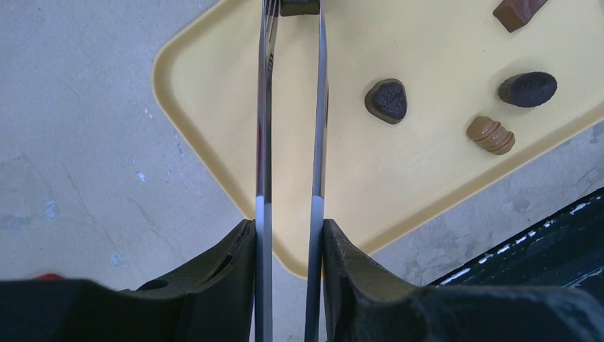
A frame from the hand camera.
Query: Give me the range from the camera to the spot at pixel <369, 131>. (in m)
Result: It's 0.238m away.
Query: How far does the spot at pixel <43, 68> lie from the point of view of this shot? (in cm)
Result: About 22.7cm from the camera.
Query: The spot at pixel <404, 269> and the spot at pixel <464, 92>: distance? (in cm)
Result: approx 15.7cm
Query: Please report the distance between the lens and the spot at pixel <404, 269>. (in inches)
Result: Depth: 10.8in.
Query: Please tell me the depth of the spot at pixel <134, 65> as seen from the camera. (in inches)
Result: I'd estimate 8.9in.
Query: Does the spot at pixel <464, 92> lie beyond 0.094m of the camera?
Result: Yep
